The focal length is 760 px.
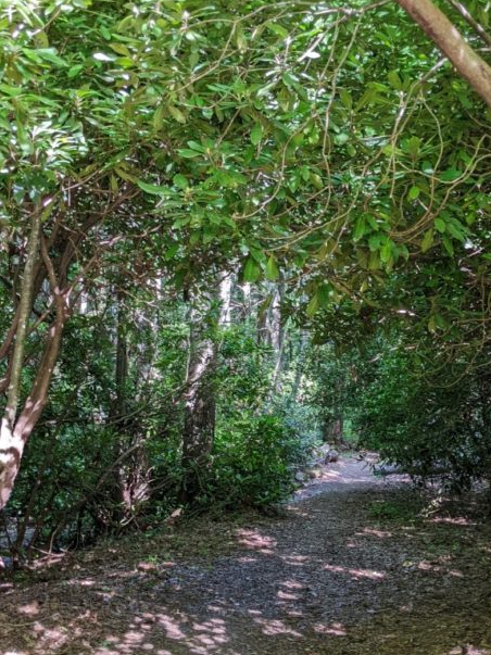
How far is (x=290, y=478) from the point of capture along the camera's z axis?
11865 millimetres

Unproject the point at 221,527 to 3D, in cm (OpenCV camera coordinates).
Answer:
(-30, 250, 955)

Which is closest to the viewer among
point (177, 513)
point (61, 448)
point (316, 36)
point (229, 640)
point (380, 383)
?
point (316, 36)

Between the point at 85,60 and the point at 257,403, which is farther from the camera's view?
the point at 257,403

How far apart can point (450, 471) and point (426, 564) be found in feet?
14.2

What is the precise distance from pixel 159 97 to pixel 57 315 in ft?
9.17

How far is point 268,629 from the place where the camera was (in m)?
5.63

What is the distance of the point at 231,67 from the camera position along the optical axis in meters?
3.79

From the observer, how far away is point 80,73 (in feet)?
15.3

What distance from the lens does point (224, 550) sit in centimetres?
828

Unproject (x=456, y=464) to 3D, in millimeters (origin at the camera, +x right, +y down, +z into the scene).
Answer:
(3100, 2006, 11061)

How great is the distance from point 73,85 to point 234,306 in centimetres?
629

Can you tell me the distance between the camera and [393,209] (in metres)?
4.32

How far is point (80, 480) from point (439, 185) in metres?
5.69

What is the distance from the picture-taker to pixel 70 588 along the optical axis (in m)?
6.29

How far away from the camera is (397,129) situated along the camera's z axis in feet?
11.1

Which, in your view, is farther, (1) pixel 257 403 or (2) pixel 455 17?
(1) pixel 257 403

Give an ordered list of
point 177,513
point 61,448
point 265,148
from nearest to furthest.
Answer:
point 265,148
point 61,448
point 177,513

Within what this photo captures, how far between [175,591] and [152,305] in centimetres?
311

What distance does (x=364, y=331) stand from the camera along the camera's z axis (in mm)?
6607

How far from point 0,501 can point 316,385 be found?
14564 mm

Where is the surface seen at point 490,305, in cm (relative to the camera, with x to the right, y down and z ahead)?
(170, -15, 523)

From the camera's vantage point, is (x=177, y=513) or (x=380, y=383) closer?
(x=177, y=513)
